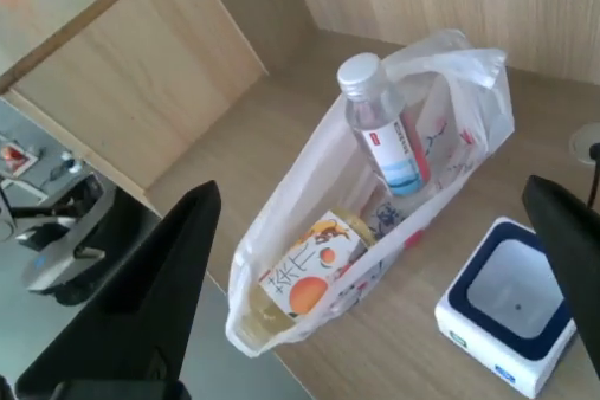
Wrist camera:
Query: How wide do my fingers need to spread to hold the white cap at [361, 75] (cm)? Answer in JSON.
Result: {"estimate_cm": 4.0}
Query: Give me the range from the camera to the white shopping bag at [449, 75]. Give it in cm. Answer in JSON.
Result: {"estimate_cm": 45.7}
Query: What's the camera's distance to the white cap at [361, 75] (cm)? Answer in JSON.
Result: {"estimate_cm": 33.4}
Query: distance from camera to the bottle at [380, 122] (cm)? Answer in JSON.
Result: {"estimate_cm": 35.5}
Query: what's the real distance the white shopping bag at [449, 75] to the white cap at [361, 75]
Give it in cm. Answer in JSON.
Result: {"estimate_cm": 17.1}
